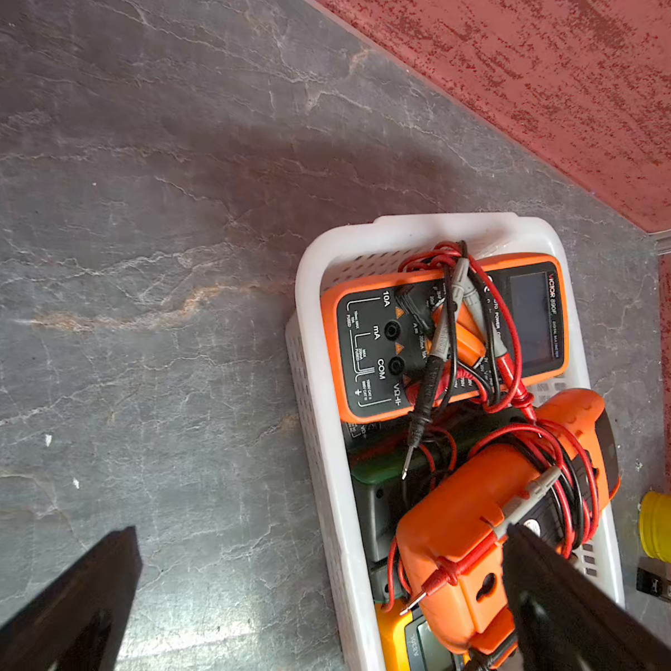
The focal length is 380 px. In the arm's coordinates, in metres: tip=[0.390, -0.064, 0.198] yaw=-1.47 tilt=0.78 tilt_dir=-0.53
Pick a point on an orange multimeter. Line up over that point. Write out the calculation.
Orange multimeter: at (379, 334)
Spot straight below the gripper: (178, 447)
Offset right in the picture: about 0.083 m
Offset up in the picture: about 0.065 m
Picture right, in the arm's axes = (cos(yaw), sin(yaw)) = (cos(-1.47), sin(-1.47)) = (0.101, -0.995)
Picture up, in the arm's axes = (-sin(yaw), cos(yaw)) = (0.995, 0.101)
Move = offset right * picture right + offset up * picture up = 0.083 * (0.101, -0.995) + 0.065 * (0.995, 0.101) = (0.073, -0.076) m
Goal = tip + move = (0.390, -0.064) + (0.073, -0.076) = (0.463, -0.140) m
Distance to move = sqrt(0.073^2 + (-0.076)^2) = 0.105 m
Lined up before the move (within 0.02 m)? 0.105 >= 0.02, so no
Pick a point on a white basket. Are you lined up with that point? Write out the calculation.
White basket: at (349, 253)
Spot straight below the gripper: (178, 447)
Offset right in the picture: about 0.067 m
Offset up in the picture: about 0.108 m
Picture right, in the arm's axes = (cos(yaw), sin(yaw)) = (cos(-1.47), sin(-1.47)) = (0.101, -0.995)
Picture up, in the arm's axes = (-sin(yaw), cos(yaw)) = (0.995, 0.101)
Move = offset right * picture right + offset up * picture up = 0.067 * (0.101, -0.995) + 0.108 * (0.995, 0.101) = (0.114, -0.056) m
Goal = tip + move = (0.390, -0.064) + (0.114, -0.056) = (0.504, -0.120) m
Distance to move = sqrt(0.114^2 + (-0.056)^2) = 0.127 m
Lined up (within 0.02 m)? 0.127 >= 0.02, so no
